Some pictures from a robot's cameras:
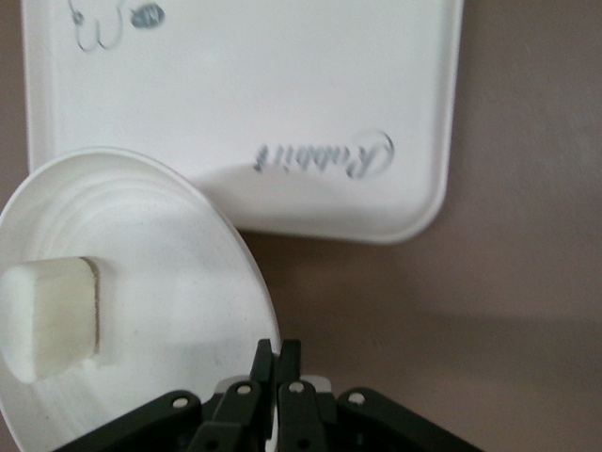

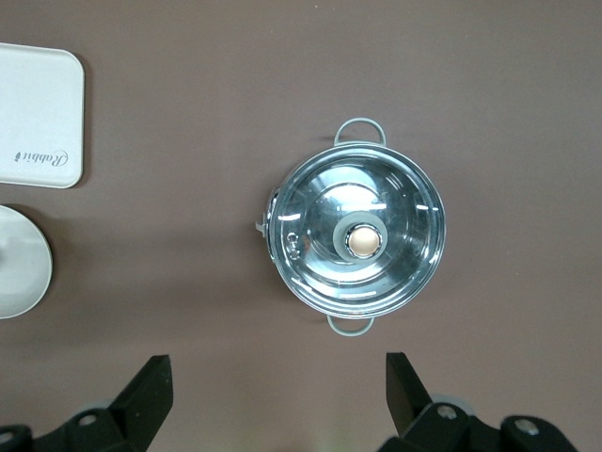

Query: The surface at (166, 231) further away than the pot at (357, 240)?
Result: Yep.
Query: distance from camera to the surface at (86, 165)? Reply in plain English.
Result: About 60.7 cm.
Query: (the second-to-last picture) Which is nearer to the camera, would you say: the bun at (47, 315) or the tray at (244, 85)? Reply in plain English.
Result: It looks like the bun is nearer.
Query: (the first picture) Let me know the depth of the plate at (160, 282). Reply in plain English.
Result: Roughly 18.5 cm from the viewpoint.
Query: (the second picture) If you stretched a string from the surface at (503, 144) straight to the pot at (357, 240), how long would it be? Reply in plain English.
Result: Close to 34.9 cm.
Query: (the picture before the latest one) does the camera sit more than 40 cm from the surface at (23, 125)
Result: Nope.
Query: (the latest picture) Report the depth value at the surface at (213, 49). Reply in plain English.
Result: About 58.4 cm from the camera.
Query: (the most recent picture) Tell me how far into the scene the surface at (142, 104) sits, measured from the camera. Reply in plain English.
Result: It's 59.5 cm away.
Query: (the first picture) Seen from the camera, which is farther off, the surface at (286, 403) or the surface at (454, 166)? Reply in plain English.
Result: Probably the surface at (454, 166).
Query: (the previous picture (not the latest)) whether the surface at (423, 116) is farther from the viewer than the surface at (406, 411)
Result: Yep.
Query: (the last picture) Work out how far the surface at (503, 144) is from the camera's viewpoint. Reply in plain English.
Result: I'd estimate 60.8 cm.
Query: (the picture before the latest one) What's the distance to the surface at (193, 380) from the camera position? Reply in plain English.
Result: Close to 18.3 cm.
